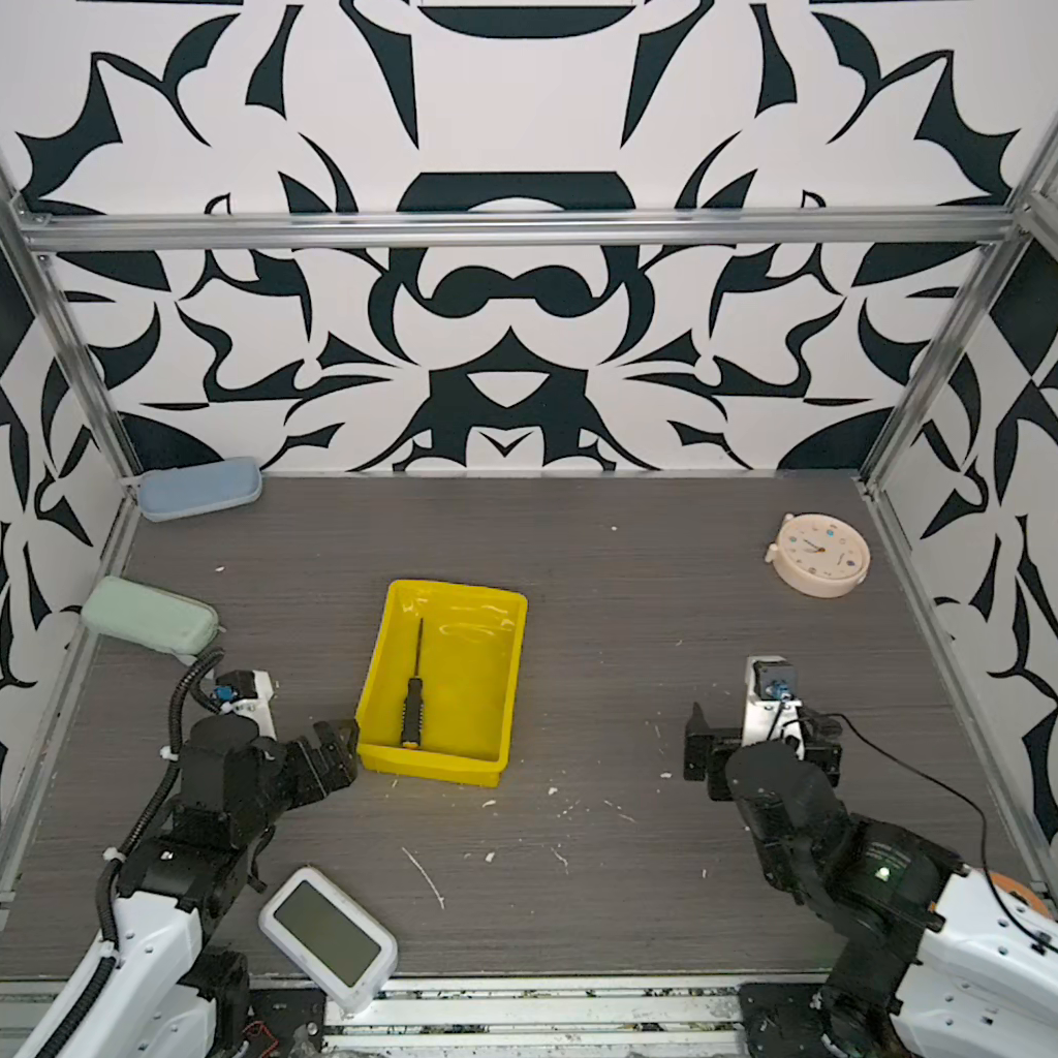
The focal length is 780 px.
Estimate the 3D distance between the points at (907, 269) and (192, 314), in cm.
95.4
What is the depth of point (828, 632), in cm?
107.4
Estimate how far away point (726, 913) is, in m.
0.823
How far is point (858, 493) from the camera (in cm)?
124.1
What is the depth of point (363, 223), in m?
0.973
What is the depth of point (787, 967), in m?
0.796
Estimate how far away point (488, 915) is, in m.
0.828
